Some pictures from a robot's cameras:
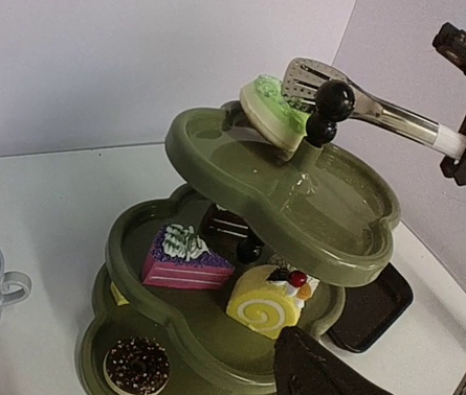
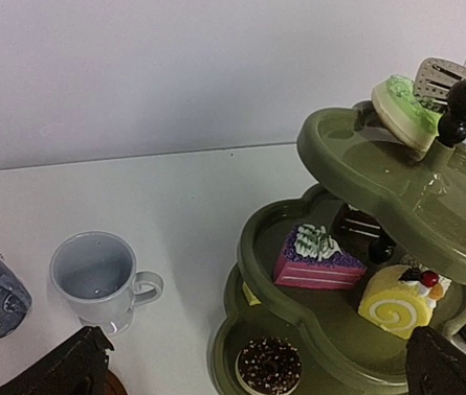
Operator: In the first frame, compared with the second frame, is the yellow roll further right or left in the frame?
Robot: left
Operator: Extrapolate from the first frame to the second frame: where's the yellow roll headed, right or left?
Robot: right
